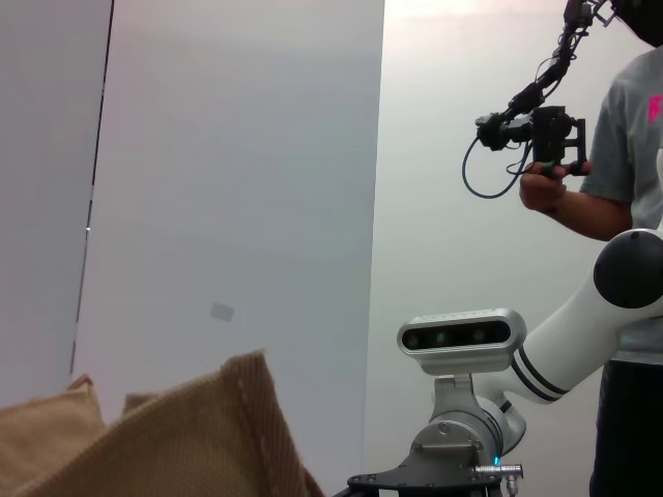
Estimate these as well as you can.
Is the point at 77,280 more distant from the camera than 400 mm? (Y/N)
Y
Is the point at 524,247 more distant from the camera than 5000 mm? (Y/N)
N
Is the point at 362,401 more distant from the camera than 2100 mm? (Y/N)
N
Is the point at 222,187 more distant from the camera than 500 mm? (Y/N)
Y
